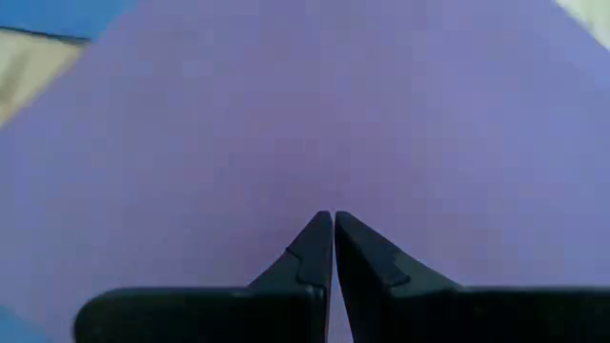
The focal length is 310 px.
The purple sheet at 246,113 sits 5.5 cm from the gripper's fingertips.
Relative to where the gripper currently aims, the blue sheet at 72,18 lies 10.0 cm left and 7.1 cm up.
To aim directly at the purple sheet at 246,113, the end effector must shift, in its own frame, up.
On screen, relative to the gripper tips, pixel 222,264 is lower.
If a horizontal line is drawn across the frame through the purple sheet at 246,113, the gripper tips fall below it.
